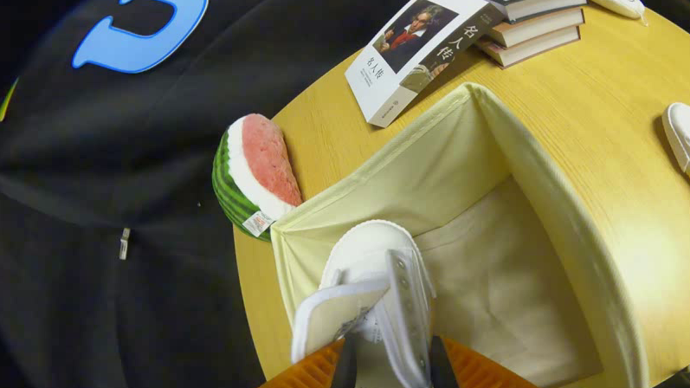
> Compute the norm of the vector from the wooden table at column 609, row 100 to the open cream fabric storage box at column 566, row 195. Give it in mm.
288 millimeters
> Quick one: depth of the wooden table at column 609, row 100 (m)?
0.224 meters
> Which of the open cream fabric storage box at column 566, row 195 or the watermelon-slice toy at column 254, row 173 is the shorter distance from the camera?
The open cream fabric storage box
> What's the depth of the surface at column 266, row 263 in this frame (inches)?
21.9 inches
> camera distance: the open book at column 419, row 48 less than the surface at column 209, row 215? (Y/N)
Y
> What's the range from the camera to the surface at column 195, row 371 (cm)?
62.5 centimeters
